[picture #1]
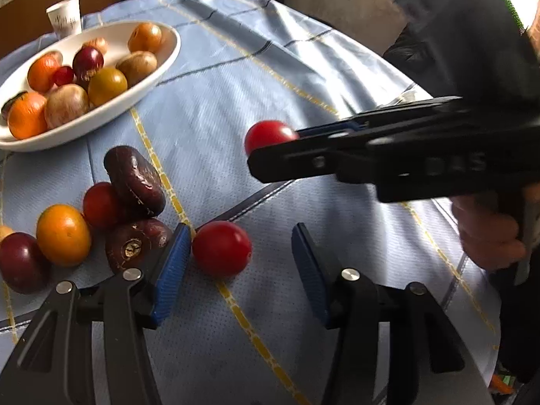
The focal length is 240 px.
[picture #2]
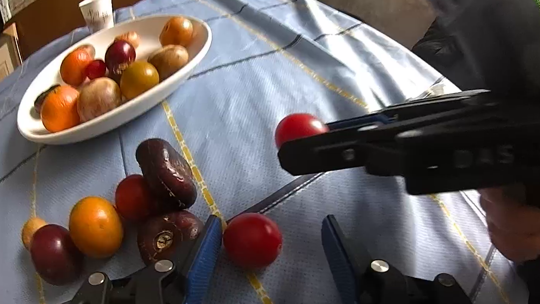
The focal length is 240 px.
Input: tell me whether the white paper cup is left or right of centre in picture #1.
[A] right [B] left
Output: B
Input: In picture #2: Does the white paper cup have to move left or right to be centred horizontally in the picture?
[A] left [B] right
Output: B
